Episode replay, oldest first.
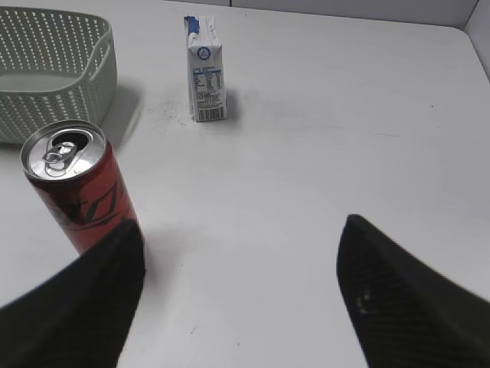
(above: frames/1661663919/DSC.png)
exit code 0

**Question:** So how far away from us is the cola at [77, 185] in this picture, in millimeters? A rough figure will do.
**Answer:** approx. 261 mm

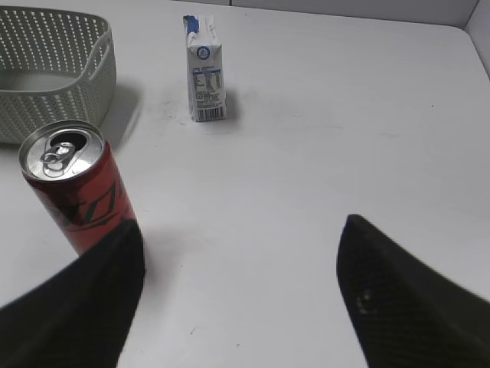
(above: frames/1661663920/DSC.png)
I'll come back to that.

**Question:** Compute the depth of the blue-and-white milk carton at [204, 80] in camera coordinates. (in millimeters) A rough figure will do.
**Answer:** approx. 437 mm

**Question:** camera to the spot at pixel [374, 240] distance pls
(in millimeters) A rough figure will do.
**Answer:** approx. 102 mm

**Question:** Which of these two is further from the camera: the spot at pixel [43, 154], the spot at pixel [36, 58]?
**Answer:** the spot at pixel [36, 58]

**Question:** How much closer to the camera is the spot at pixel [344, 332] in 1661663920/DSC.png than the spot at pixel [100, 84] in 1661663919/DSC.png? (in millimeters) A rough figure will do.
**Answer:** 117 mm

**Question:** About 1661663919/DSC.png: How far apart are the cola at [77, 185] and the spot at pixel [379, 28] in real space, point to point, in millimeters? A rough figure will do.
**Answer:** approx. 586 mm

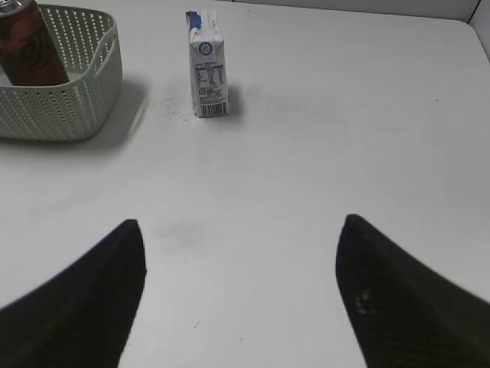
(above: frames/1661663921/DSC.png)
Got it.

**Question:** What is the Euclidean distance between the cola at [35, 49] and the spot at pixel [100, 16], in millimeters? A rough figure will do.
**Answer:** approx. 108 mm

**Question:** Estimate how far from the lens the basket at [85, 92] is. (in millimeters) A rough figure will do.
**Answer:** approx. 404 mm

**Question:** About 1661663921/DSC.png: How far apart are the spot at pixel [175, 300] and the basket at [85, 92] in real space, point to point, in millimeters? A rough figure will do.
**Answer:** approx. 237 mm

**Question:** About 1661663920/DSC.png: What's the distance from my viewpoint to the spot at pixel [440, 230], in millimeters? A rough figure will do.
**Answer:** approx. 382 mm

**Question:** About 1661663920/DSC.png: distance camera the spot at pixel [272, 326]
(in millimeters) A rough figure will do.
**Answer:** approx. 317 mm

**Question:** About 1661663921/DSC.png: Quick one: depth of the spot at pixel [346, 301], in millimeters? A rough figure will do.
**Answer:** approx. 115 mm

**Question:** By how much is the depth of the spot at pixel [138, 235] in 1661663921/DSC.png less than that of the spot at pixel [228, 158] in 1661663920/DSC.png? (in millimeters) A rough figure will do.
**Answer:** 334 mm

